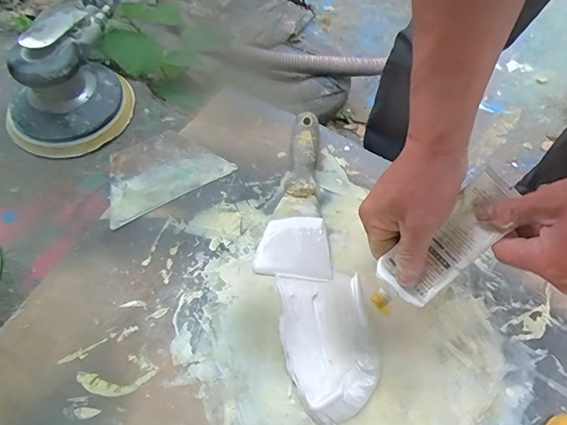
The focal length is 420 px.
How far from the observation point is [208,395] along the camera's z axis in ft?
1.152

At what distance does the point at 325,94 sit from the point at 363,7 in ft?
1.793

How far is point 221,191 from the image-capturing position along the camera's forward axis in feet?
1.486

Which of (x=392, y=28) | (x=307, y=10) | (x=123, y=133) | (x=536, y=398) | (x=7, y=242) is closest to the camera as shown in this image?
(x=536, y=398)

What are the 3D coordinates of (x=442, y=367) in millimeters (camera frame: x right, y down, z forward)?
(142, 139, 375)

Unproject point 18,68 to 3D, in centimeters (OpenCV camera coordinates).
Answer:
(-26.5, -14.4, 41.9)

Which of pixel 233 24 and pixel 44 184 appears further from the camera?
pixel 233 24

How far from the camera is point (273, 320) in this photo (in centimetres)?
38.3

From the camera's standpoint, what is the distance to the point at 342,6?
121.5 centimetres

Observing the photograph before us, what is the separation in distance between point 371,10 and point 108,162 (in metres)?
1.025

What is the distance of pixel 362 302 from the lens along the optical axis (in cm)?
39.5

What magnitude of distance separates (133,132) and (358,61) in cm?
55.2

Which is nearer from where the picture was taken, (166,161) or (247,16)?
(166,161)

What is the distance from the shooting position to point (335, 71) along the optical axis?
86.3cm

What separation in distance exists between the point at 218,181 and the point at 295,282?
0.142 meters

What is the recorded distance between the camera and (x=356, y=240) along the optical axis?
43.4 cm

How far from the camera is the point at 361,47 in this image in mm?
1156

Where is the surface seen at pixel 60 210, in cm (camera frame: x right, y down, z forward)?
(-23.2, -0.2, 43.6)

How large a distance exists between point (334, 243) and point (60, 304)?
264 mm

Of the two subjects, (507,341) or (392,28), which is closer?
(507,341)

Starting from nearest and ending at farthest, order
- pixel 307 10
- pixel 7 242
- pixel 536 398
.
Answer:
pixel 536 398 → pixel 7 242 → pixel 307 10

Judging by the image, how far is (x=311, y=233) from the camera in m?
0.428

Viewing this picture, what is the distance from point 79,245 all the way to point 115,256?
0.041 m
